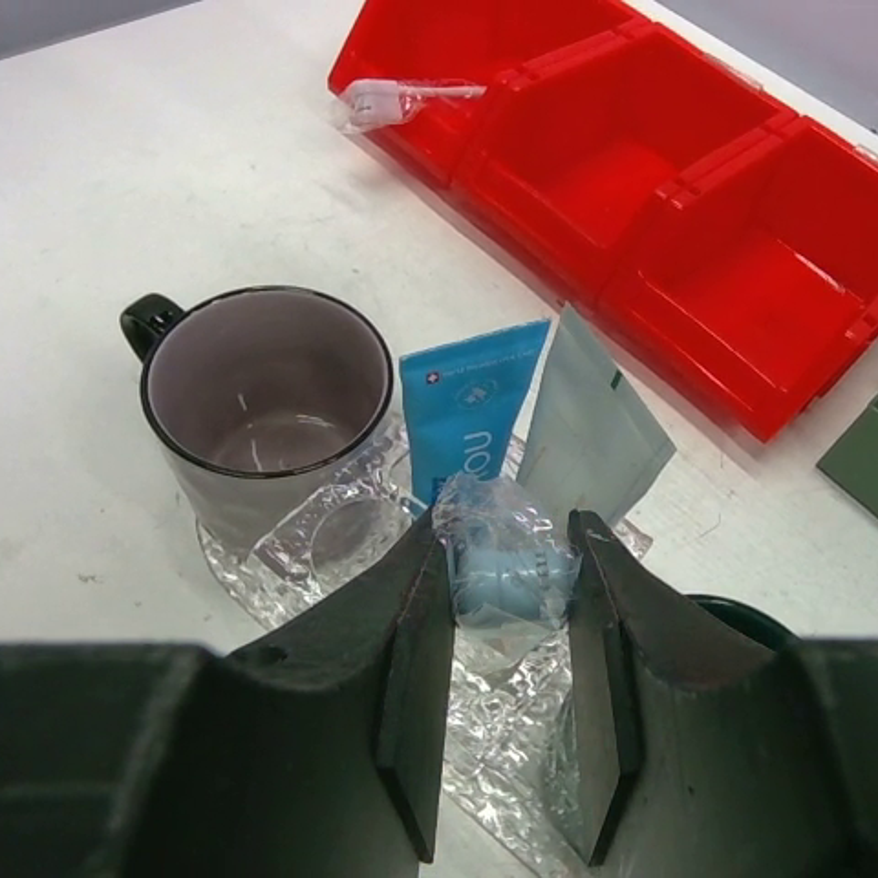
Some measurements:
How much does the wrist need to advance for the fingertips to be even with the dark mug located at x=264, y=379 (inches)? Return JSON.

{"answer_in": 5.6}

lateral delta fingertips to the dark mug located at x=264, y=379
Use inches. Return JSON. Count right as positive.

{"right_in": -4.5}

